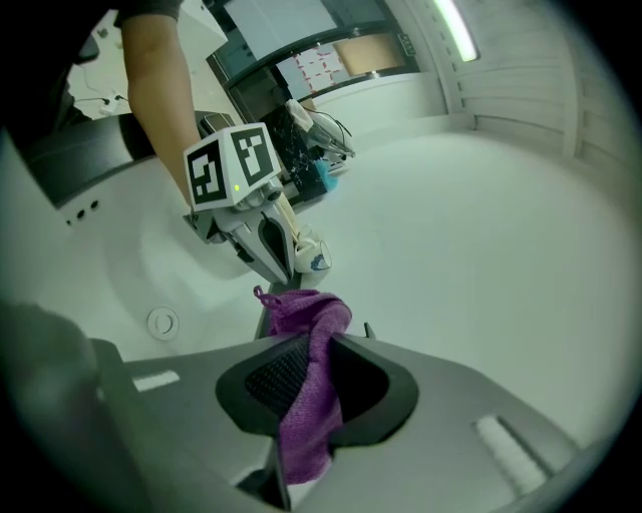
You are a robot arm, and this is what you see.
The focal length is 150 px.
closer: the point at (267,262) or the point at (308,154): the point at (267,262)
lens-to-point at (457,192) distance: 42cm
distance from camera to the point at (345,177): 97cm
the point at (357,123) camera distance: 142cm
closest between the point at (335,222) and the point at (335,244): the point at (335,244)
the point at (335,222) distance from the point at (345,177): 57cm
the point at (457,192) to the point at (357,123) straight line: 166cm
